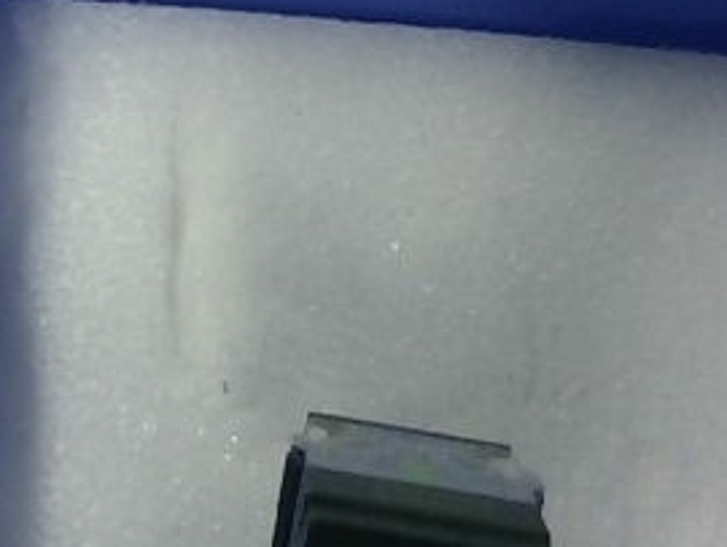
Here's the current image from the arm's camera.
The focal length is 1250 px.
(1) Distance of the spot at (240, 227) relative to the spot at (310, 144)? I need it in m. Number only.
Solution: 0.020
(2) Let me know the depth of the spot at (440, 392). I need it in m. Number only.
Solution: 0.228
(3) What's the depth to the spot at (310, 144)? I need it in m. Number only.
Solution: 0.223
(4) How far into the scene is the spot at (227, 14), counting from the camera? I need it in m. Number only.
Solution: 0.220
